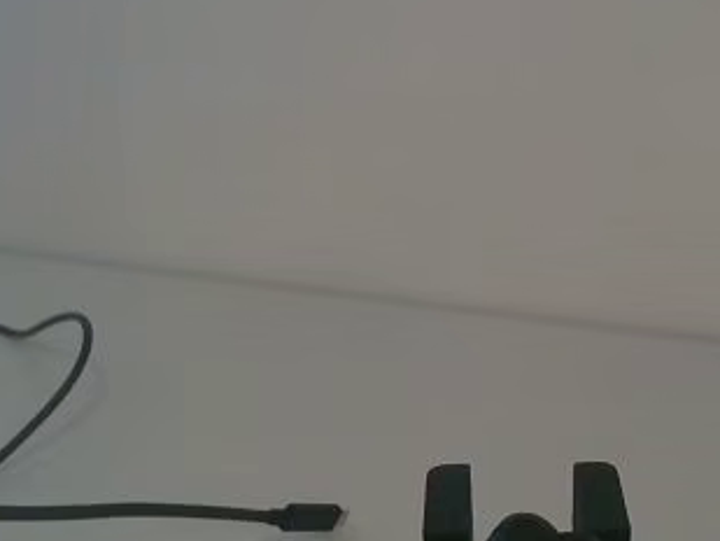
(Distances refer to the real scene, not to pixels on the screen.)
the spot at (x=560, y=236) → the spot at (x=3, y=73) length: 17.1 inches
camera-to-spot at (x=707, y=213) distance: 22.9 inches
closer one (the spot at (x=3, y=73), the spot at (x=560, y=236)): the spot at (x=560, y=236)
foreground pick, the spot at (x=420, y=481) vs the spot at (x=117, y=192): the spot at (x=420, y=481)
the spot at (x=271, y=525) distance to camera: 18.2 inches
